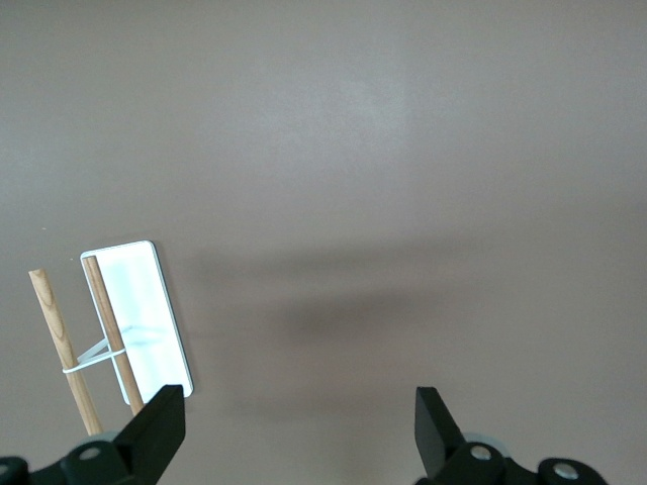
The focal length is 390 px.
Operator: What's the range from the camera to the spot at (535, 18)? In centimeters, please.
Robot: 46.4 centimeters
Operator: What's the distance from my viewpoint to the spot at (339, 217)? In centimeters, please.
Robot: 52.3 centimeters
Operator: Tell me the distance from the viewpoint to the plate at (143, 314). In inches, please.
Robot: 22.2 inches
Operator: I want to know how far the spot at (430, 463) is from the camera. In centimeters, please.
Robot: 12.7 centimeters
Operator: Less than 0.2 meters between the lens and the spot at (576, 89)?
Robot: nope
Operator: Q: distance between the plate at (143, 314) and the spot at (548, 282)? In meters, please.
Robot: 0.569 meters
